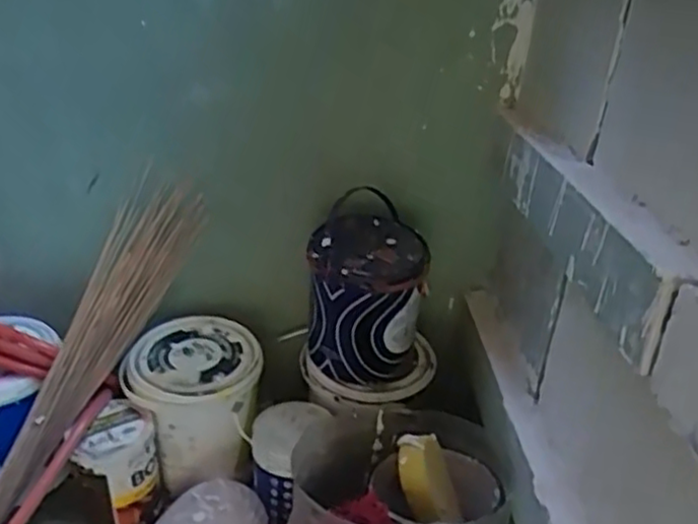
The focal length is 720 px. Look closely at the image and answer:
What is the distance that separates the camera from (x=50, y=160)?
97.5 cm

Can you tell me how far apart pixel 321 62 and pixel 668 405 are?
88.2 cm

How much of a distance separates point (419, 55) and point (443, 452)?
1.726 ft

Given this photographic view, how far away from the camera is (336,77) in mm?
1161

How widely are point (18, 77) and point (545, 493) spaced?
84.2 cm

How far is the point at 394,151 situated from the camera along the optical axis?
113.3cm

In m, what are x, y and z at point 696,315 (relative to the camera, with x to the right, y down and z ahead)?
(0.201, 0.031, 0.415)

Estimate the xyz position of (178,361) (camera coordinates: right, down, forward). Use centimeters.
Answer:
(-22.7, 13.1, 95.0)

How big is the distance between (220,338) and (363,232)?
25.1 centimetres

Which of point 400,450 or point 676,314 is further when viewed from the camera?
point 400,450

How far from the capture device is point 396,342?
2.995ft

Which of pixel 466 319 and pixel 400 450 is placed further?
pixel 466 319

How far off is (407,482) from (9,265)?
2.051ft

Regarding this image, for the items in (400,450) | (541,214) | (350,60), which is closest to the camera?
(541,214)

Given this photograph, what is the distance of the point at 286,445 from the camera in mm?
891

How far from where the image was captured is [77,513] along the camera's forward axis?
3.048 ft

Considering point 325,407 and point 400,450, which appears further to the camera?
point 325,407

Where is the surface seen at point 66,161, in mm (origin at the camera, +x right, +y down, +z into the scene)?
(-383, -135, 969)

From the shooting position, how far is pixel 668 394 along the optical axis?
444 millimetres

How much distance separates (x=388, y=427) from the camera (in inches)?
34.44

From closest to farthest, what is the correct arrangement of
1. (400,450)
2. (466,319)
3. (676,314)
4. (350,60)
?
(676,314)
(400,450)
(466,319)
(350,60)

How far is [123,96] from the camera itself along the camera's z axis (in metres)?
0.94

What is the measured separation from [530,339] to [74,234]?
0.62 m
